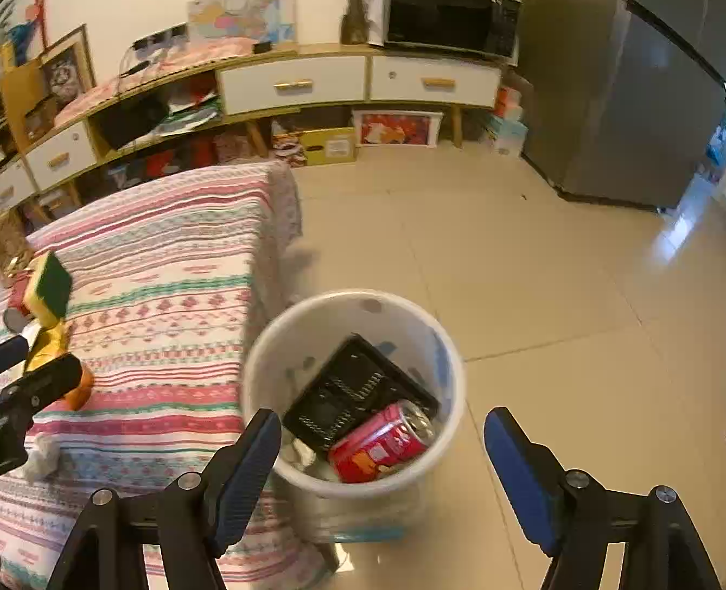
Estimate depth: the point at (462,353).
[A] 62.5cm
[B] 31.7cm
[A] 62.5cm
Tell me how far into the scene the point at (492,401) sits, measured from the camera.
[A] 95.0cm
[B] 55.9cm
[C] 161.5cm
[B] 55.9cm
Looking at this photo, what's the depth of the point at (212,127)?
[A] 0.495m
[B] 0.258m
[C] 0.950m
[C] 0.950m
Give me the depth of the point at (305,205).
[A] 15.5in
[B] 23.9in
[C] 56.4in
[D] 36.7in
[D] 36.7in
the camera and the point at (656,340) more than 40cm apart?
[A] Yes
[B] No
[A] Yes
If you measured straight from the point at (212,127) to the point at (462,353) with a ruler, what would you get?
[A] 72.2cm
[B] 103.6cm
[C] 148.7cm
[B] 103.6cm
